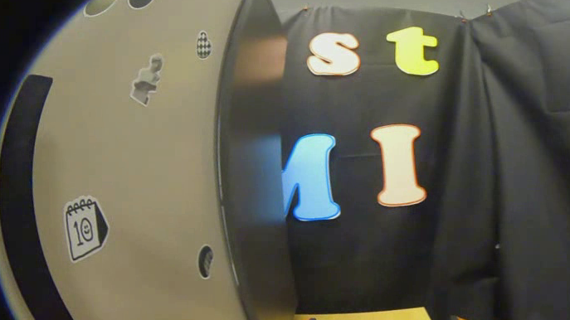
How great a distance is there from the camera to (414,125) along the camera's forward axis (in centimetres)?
81.9

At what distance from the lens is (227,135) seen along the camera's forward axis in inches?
14.77

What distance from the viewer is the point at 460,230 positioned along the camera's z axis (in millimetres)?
682

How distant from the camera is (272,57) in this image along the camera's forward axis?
22.35 inches

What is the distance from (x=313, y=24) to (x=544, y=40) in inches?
32.00

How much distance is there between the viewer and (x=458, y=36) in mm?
839

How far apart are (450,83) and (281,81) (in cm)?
61.6

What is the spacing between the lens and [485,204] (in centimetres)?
63.8

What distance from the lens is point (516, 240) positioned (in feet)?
1.655

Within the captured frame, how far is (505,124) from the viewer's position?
610 millimetres

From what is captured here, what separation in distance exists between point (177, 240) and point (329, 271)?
0.672 metres

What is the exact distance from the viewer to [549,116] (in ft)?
1.502

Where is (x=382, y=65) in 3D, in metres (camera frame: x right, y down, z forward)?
(0.320, -0.409, 0.882)

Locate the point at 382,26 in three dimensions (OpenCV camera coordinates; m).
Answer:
(0.322, -0.644, 0.924)

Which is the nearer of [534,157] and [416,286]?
[534,157]

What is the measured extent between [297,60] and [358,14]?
1.255 feet

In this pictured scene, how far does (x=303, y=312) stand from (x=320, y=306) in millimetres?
67

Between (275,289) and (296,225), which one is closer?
(275,289)

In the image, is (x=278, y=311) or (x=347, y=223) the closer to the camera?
(x=278, y=311)

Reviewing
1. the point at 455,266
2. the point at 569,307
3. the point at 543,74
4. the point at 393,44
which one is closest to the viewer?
the point at 569,307

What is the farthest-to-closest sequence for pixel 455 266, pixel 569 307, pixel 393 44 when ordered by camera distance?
pixel 393 44 → pixel 455 266 → pixel 569 307

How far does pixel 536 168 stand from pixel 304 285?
84.4cm

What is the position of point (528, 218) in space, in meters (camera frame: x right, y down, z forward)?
(0.663, 0.155, 0.483)
